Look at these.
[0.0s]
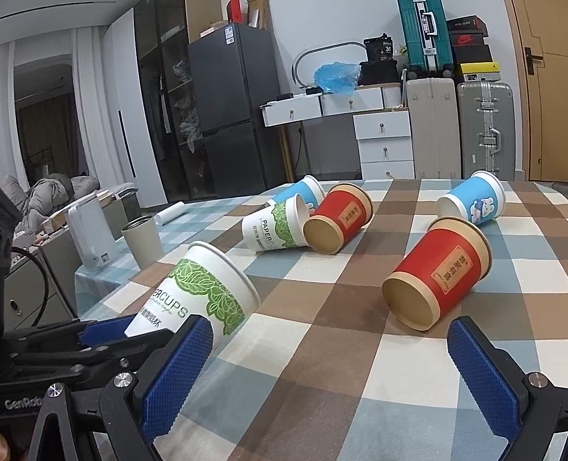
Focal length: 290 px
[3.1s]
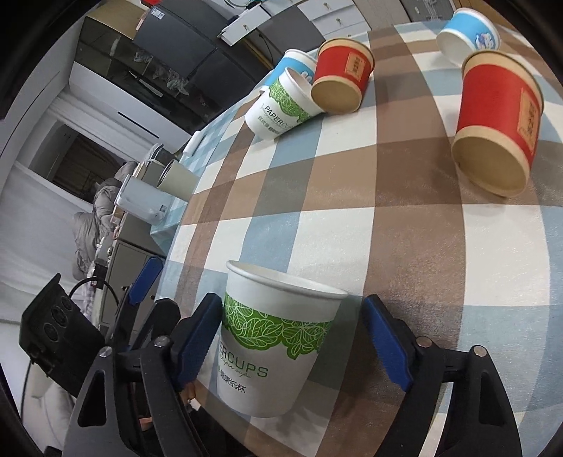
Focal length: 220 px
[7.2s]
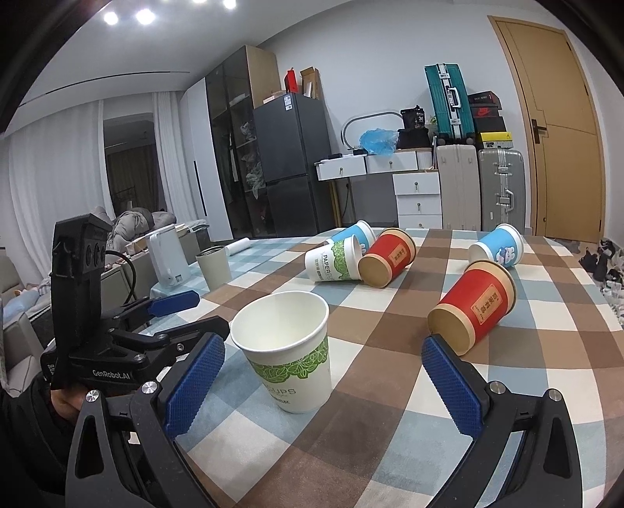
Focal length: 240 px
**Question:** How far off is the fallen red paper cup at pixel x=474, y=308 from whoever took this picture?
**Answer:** 0.18 m

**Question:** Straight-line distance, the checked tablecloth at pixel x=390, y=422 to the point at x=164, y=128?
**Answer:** 3.79 m

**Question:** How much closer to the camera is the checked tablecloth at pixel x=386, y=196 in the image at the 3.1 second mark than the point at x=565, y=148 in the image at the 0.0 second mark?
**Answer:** 1.17 m

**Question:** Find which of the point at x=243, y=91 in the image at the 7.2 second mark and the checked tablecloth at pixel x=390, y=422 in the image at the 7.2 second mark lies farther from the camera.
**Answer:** the point at x=243, y=91 in the image at the 7.2 second mark

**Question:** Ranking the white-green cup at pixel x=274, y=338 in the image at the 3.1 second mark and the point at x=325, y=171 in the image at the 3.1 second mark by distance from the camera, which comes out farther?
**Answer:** the point at x=325, y=171 in the image at the 3.1 second mark

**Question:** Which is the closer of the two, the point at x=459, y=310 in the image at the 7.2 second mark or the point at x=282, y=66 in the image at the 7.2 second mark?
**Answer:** the point at x=459, y=310 in the image at the 7.2 second mark

